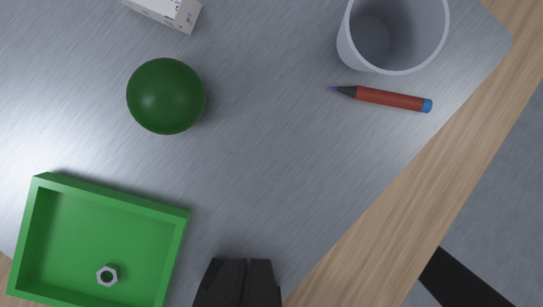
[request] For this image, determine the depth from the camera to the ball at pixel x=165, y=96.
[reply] around 29.7 cm
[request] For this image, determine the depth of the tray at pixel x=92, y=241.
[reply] around 37.5 cm
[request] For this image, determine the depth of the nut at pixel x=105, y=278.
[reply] around 37.5 cm
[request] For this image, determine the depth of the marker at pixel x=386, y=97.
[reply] around 35.3 cm
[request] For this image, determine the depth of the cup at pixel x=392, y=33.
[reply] around 34.9 cm
